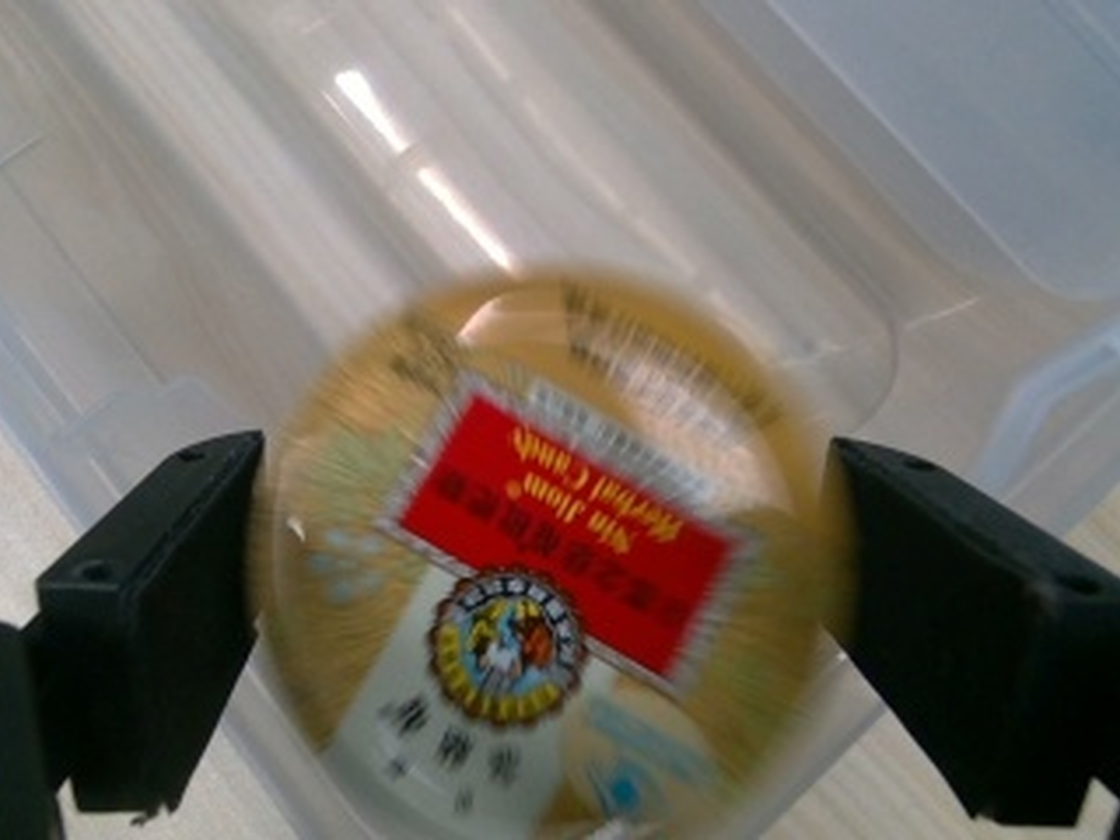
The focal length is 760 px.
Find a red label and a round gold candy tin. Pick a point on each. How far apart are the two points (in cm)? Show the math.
Red label: pixel (519, 502), depth ≈ 7.9 cm
Round gold candy tin: pixel (551, 582), depth ≈ 7.8 cm
Difference in the image plane ≈ 0.9 cm
Depth difference = 7.9 - 7.8 = 0.1 cm
Total distance = √(difference in the image plane² + depth difference²) = √(0.9² + 0.1²) = 0.9 cm
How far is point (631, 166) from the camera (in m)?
0.227
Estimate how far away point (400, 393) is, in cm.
8.0
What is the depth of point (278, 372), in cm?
21.1
